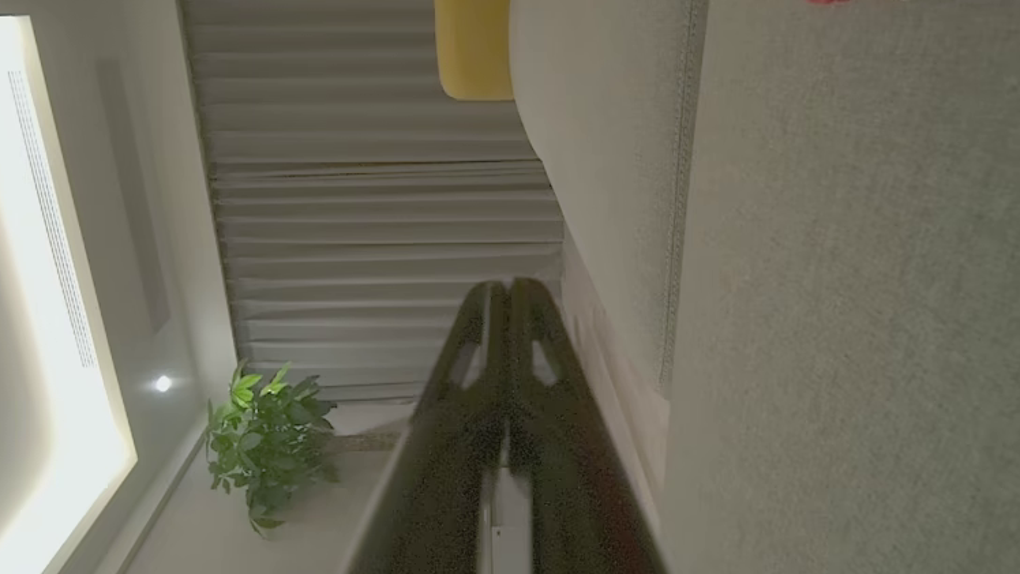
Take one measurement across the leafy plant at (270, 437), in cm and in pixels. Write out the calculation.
Physical size ≈ 63.7 cm
Endpoints: (231, 388), (308, 485)
Size in pixels = sqrt((308 - 231)^2 + (485 - 388)^2) = 124 px
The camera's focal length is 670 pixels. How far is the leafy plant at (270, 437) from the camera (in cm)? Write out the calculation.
Distance from the camera = focal length * physical size / size in pixels = 670 * 63.7 / 124 = 344.2 cm
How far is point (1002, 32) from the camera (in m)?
0.151
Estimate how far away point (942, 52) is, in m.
0.171
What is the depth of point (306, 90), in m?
3.502
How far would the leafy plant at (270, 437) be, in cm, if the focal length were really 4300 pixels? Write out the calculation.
Distance from the camera = focal length * physical size / size in pixels = 4300 * 63.7 / 124 = 2209.0 cm
